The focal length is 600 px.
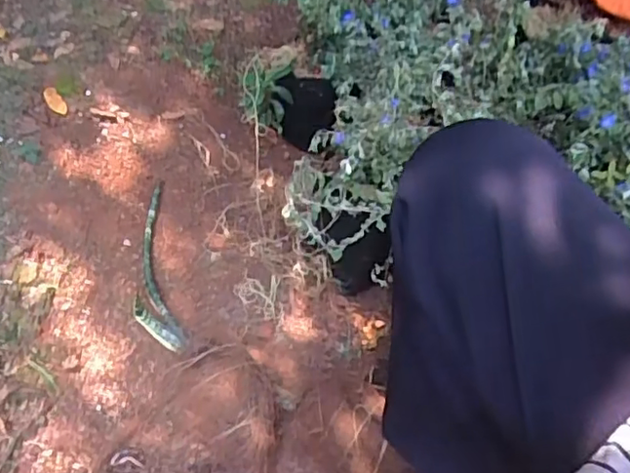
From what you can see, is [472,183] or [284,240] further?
[284,240]

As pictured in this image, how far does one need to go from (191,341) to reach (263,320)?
13.4 cm

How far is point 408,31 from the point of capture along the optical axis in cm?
87.5

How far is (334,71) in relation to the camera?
926mm

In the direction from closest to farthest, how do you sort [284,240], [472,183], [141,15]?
1. [472,183]
2. [284,240]
3. [141,15]

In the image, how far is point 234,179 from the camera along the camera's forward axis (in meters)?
1.00

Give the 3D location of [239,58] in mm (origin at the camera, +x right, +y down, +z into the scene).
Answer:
(-143, -338, 1107)

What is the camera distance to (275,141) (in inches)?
42.92

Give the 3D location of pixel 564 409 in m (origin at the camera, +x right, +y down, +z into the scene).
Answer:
(0.157, 0.108, 0.402)

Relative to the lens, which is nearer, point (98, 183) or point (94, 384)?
point (94, 384)

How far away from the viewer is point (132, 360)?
766 mm

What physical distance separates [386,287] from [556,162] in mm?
451

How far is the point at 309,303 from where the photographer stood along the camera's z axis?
894 millimetres

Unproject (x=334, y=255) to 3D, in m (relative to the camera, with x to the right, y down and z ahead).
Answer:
(0.022, 0.021, 0.698)

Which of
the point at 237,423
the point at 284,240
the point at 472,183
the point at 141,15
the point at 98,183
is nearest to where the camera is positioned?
the point at 472,183

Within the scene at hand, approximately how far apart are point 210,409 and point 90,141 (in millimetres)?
442

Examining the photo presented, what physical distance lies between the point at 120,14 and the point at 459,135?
775 millimetres

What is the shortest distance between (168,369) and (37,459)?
0.570 feet

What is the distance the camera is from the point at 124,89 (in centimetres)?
94.1

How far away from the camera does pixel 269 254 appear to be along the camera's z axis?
35.97 inches

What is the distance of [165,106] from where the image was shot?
975 millimetres

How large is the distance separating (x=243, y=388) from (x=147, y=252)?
23.8 centimetres

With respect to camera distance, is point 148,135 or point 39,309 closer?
point 39,309
